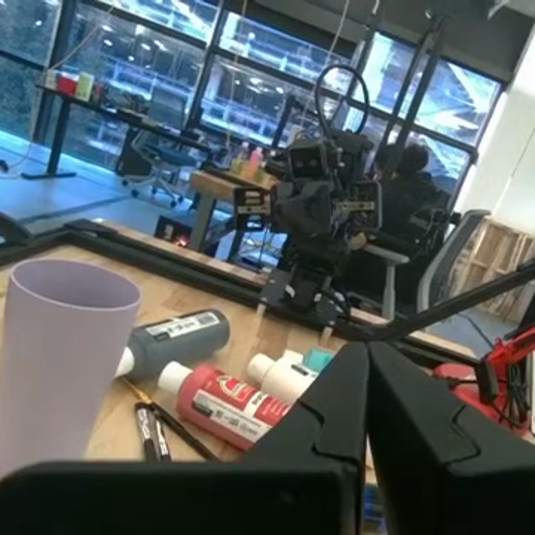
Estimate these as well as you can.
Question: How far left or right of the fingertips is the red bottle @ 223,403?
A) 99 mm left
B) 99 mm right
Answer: A

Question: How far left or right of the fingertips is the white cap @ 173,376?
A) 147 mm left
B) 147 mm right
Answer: A

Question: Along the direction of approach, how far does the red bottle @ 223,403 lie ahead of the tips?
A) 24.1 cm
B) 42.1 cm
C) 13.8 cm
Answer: A

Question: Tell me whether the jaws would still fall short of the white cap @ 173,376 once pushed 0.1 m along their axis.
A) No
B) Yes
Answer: B

